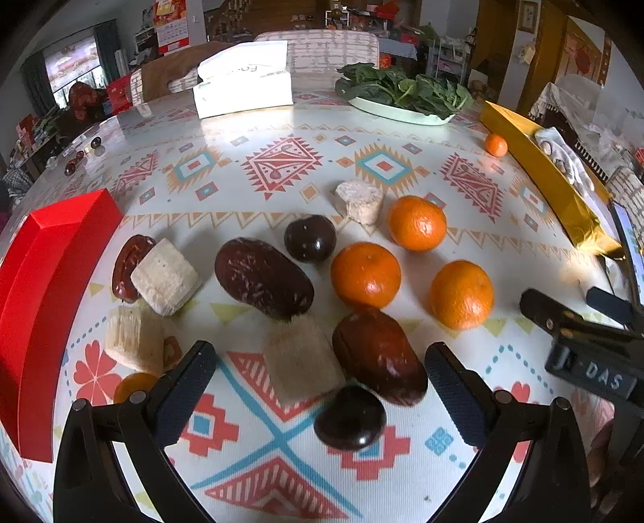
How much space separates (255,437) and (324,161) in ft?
0.68

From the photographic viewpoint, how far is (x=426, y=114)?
0.23 meters

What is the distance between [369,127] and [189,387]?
0.29m

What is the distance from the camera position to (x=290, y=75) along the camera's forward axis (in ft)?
0.82

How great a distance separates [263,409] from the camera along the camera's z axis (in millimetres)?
99

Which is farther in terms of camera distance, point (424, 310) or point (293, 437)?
point (424, 310)

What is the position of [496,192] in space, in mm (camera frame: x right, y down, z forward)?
(175, -79, 194)

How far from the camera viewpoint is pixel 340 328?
0.10 meters

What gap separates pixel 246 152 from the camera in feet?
0.71

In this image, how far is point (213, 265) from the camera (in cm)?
14.2

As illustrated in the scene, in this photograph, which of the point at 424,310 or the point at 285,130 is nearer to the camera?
the point at 424,310

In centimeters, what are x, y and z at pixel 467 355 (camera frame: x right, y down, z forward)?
(7.9, 4.5, 11.1)

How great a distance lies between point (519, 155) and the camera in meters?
0.24

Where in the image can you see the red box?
(49, 305)

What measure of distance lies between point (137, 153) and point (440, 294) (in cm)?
38.4

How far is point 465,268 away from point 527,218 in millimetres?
157

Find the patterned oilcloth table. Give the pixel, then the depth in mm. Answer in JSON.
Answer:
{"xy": [281, 133], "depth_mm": 238}

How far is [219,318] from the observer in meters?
0.12

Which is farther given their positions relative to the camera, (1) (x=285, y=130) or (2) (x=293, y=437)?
(1) (x=285, y=130)
